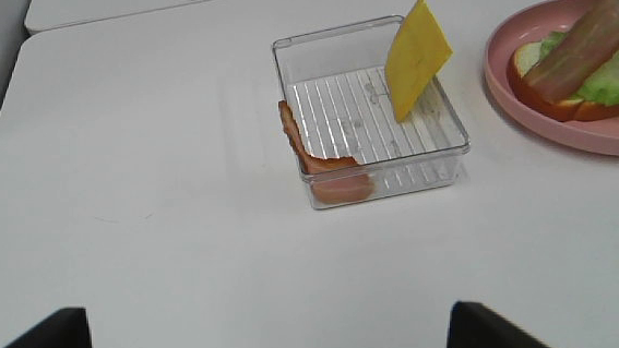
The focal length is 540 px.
Operator: In which direction, leftward or rightward from the camera, would a sideways sweep of the bread slice at (573, 109) bring it into contact with the cheese at (418, 52)?
A: leftward B: rightward
Robot: A
Operator: Which side of the cheese at (418, 52) do I nudge, right or left, so it ends up farther from the middle of the image?
A: left B: right
Robot: A
Operator: Placing a thin print of this photo face up on a lightbox and looking down, which side would the bacon at (591, 42) appear on: right or left?
A: right B: left
Robot: A
Operator: If a vertical line through the gripper splits the frame and I delete the piece lacking the bread slice at (573, 109), is it the right or left piece that gets deleted?
A: right B: left
Robot: B
